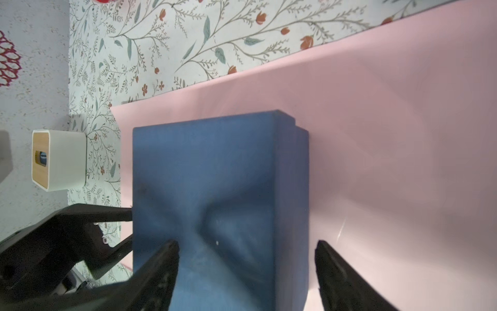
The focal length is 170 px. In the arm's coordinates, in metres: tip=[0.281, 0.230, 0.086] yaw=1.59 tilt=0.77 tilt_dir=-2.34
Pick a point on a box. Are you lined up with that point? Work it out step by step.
Box: at (215, 167)
Spot straight below the gripper: (245, 250)
Offset right in the picture ≈ -0.014 m
Offset up in the picture ≈ 0.042 m
Picture right, in the arm's axes = (cos(yaw), sin(yaw)) = (cos(1.59), sin(1.59)) = (-0.019, 1.000)
Picture up, in the arm's axes = (-sin(yaw), cos(yaw)) = (-1.000, -0.019)
Move = offset right × picture right + offset up × picture up = -0.014 × (-0.019, 1.000) + 0.042 × (-1.000, -0.019) = (-0.042, -0.015) m
New position = tip + move = (0.281, 0.230) + (-0.042, -0.015) = (0.239, 0.215) m
Distance to move = √((-0.042)² + (-0.015)²) = 0.045 m
Lined up (within 0.02 m)? 0.045 ≥ 0.02, so no
